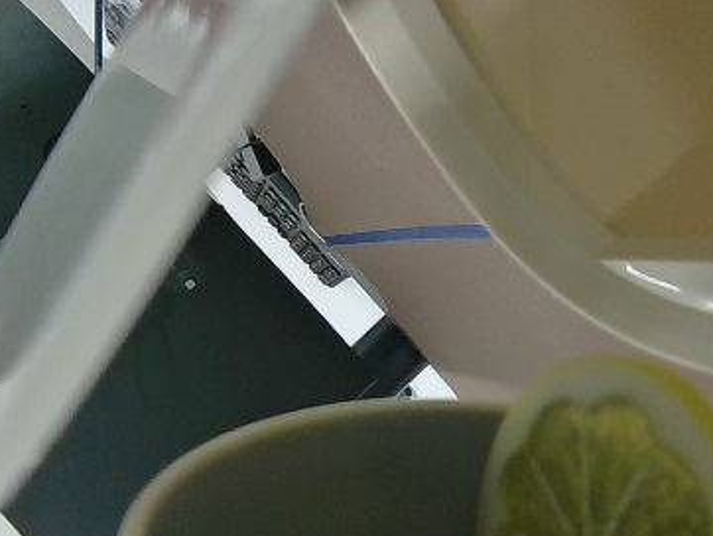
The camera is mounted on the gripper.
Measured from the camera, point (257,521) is 14.4 cm away.
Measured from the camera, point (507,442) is 14.4 cm away.
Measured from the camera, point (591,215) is 19.1 cm away.
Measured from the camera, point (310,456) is 14.7 cm away.
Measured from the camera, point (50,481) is 75.3 cm away.
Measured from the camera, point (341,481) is 14.9 cm away.
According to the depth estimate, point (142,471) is 76.9 cm from the camera.
